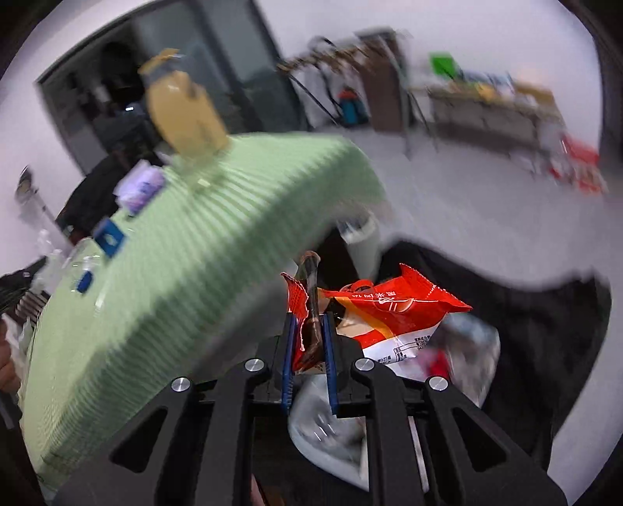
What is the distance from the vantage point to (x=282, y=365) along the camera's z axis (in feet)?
0.264

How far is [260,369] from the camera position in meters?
0.074

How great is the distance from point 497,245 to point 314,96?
2.433 meters

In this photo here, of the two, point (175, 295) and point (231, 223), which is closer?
point (175, 295)

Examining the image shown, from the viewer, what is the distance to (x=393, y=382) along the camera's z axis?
6.7 centimetres

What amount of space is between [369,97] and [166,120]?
1955 millimetres

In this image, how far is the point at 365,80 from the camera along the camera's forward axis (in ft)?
5.286

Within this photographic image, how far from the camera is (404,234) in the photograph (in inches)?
44.41

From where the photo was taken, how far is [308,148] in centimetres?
31.5

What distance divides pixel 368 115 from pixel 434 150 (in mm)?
1048

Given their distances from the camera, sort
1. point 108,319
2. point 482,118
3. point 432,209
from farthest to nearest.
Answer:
point 482,118, point 432,209, point 108,319

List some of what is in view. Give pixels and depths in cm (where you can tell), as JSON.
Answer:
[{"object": "red snack wrapper", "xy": [389, 311], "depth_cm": 12.4}, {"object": "black bag", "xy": [545, 311]}, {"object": "cloth", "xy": [187, 272], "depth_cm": 22.0}]

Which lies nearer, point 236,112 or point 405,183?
point 405,183

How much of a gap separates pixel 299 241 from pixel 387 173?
1.442 m

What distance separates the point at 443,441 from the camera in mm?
42

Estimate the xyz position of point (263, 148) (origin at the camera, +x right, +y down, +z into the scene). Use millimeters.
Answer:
(-81, -190, 383)

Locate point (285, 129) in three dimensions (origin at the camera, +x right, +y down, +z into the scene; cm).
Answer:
(-27.8, -146.0, 245.8)

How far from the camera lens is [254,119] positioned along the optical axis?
2157mm
